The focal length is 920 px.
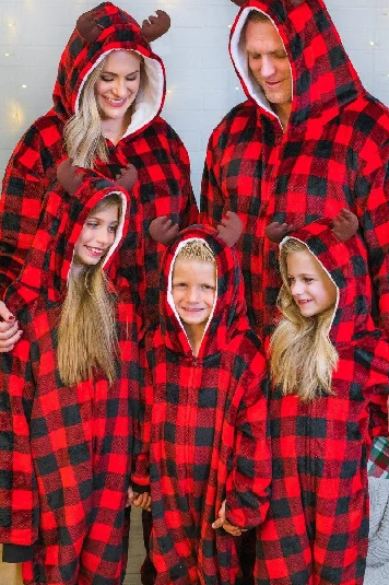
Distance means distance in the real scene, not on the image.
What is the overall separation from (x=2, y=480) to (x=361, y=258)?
974mm

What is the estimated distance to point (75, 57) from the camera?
224 cm

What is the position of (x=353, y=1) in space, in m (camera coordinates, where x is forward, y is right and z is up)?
(3.30, 0.56, 1.03)

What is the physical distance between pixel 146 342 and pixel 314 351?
410 mm

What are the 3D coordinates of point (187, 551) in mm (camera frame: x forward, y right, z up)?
(2185, -17, -618)

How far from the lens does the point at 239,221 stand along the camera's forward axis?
6.95ft

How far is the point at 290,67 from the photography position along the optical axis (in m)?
2.21

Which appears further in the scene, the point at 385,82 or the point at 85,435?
the point at 385,82

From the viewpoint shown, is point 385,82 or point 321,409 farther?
point 385,82

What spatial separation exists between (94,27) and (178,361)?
2.67ft

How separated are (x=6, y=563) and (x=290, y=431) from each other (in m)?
0.74

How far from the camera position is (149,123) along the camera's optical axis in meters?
2.34

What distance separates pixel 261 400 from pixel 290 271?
11.9 inches

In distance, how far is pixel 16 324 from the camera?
2140mm

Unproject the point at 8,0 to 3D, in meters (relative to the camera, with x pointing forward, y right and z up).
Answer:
(3.23, -0.64, 1.01)

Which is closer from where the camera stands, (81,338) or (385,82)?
(81,338)

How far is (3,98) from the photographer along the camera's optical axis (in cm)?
328

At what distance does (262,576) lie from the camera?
6.99ft

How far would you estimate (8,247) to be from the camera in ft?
7.48

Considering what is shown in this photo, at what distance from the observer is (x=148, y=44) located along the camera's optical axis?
2.33 metres

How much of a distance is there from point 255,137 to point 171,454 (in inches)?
32.0
